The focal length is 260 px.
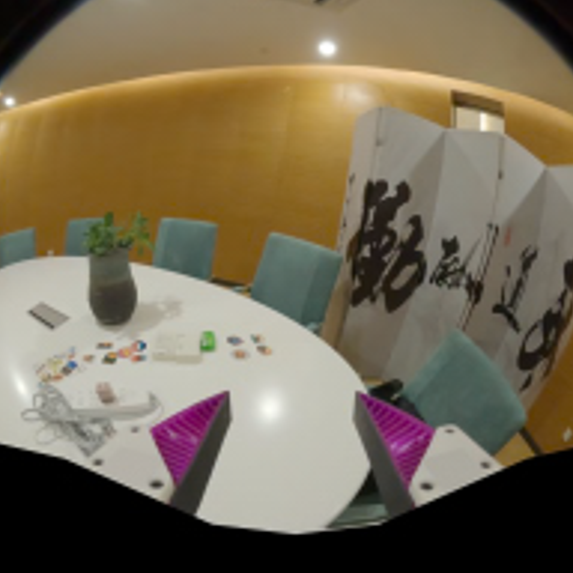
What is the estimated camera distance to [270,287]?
1.528 m

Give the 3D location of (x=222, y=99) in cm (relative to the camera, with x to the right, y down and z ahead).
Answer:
(-73.2, -208.5, 228.3)

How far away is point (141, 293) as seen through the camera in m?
1.036

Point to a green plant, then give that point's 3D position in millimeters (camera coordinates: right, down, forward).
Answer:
(111, 279), at (-578, -31, 722)

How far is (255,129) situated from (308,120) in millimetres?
570

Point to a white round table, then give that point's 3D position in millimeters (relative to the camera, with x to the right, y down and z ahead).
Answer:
[261, 398], at (-67, 285, 624)

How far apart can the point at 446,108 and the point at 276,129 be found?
73.84 inches

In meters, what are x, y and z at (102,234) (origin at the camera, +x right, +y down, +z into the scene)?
(-0.568, -0.167, 0.646)

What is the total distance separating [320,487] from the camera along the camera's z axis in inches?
15.68

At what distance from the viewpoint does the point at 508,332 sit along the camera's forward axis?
106.9 cm

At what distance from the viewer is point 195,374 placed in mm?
662

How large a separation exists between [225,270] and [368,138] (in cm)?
220.3

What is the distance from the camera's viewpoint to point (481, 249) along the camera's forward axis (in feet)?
3.306

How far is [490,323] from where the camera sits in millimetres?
1105

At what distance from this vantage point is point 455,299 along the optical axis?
119.4 centimetres

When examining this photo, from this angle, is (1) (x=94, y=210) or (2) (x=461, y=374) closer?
(2) (x=461, y=374)

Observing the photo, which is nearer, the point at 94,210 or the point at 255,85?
the point at 255,85

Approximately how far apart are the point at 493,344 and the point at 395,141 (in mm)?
1285

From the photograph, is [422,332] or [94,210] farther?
[94,210]
